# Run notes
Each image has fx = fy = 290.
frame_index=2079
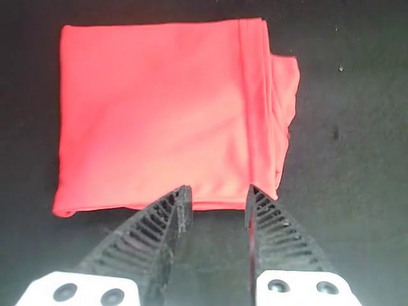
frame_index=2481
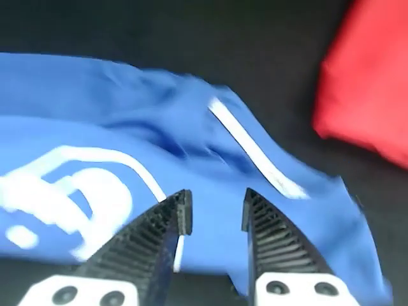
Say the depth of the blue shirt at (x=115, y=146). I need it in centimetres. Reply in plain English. The camera is 22.6 cm from the blue shirt at (x=115, y=146).
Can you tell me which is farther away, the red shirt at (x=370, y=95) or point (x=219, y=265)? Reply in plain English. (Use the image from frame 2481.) Point (x=219, y=265) is deeper.
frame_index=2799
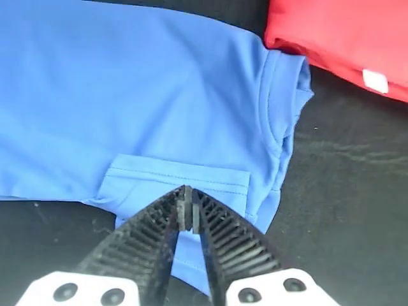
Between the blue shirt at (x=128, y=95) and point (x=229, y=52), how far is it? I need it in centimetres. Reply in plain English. 8.4 cm or so.
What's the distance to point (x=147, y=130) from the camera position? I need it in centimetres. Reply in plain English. About 22.8 cm from the camera.
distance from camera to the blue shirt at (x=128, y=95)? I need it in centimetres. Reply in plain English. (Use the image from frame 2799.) Estimated at 22.6 cm.
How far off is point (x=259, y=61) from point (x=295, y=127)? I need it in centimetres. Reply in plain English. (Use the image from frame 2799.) About 6.8 cm.
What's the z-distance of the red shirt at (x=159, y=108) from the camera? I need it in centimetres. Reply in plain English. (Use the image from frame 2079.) Roughly 21.6 cm.
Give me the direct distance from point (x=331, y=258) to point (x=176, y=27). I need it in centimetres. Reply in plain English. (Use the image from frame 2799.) 23.0 cm or so.
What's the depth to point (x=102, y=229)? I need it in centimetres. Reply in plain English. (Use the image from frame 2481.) It's 23.5 cm away.
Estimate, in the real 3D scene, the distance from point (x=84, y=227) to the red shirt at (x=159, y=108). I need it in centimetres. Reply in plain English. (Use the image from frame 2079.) Somewhere around 11.3 cm.
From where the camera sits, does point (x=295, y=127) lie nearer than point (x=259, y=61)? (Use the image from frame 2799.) no
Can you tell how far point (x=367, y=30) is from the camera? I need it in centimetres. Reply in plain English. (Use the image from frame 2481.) The camera is 19.9 cm from point (x=367, y=30).
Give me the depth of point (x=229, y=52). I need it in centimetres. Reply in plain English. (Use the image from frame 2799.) Roughly 20.7 cm.
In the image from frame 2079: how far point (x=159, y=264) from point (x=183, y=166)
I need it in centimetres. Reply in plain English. Just about 12.5 cm.
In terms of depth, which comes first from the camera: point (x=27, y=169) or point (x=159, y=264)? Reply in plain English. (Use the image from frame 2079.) Pretty sure it's point (x=159, y=264).
